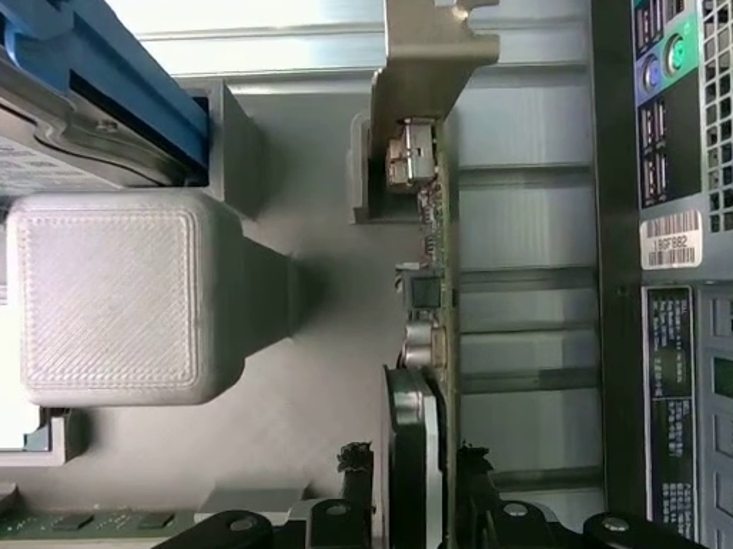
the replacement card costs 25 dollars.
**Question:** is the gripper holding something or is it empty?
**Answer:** holding something

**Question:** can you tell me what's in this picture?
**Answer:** a robot gripper holds a circuit board with a metal bracket upright over a grey surface, with computer hardware around it.

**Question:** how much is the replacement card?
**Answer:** 25 dollars

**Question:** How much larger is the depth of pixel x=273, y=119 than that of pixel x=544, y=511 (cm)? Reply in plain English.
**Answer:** Estimated 11.1 cm.

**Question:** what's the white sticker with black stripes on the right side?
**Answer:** it's a barcode label.

